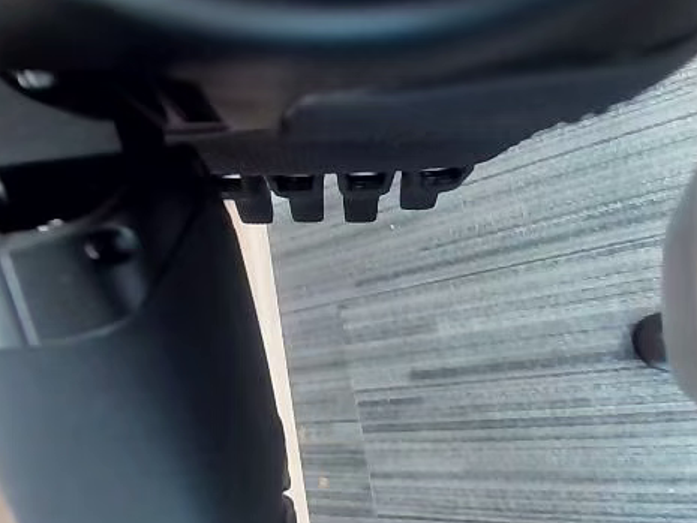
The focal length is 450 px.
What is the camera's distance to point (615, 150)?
0.556 metres

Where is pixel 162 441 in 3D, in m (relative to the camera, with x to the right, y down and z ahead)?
(-0.025, 0.024, 0.058)

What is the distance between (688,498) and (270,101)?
645 millimetres

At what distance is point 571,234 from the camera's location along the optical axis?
1.875 ft

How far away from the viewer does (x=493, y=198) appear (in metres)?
0.617

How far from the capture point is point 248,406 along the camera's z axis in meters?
0.070

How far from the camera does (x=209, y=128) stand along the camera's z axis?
0.202 feet

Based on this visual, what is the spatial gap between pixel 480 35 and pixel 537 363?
59.7 cm

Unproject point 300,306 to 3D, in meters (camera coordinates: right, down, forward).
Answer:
(-0.081, 0.075, 0.752)

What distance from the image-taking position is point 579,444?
55.4 centimetres

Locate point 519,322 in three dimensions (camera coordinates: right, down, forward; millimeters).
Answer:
(216, 79, 594)

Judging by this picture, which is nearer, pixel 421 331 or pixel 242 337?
pixel 242 337

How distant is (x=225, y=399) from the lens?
0.066 metres

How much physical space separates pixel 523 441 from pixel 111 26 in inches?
25.26

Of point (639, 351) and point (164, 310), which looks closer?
point (164, 310)

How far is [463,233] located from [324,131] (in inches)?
23.35

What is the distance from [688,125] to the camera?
1.723ft

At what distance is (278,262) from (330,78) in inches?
29.12

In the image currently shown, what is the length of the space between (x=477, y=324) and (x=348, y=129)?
0.590 m

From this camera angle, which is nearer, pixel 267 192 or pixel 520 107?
pixel 520 107

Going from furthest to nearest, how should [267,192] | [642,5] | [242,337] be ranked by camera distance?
[267,192], [242,337], [642,5]

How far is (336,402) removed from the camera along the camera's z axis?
0.710 meters

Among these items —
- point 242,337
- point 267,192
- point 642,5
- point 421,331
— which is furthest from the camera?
point 421,331
